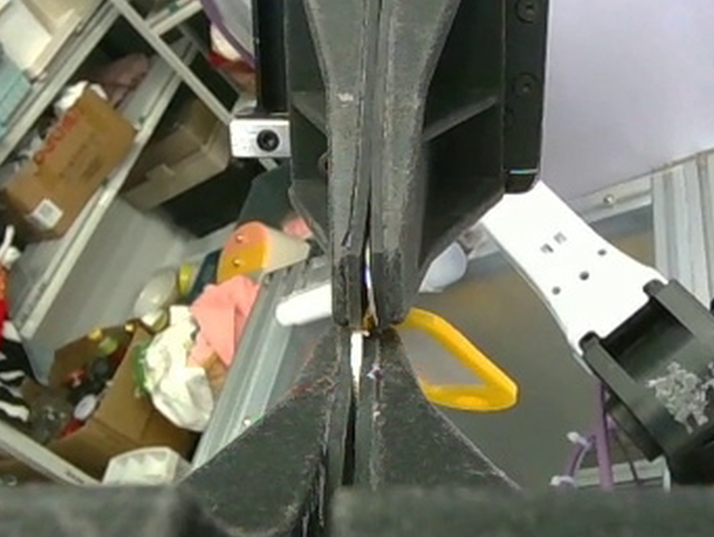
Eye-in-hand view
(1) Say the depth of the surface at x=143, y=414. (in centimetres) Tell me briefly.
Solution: Close to 205.0 centimeters.
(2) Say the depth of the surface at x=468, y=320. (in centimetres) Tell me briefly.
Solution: Close to 74.7 centimeters.
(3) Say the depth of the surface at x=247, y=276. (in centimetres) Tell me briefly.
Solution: Close to 219.3 centimeters.
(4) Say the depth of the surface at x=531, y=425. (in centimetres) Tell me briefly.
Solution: Close to 62.6 centimeters.
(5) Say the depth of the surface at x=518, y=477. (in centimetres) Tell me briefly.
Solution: Close to 60.2 centimeters.
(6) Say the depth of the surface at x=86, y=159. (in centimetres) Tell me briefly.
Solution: Close to 226.1 centimeters.
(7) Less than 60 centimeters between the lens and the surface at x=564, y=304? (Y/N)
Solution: Y.
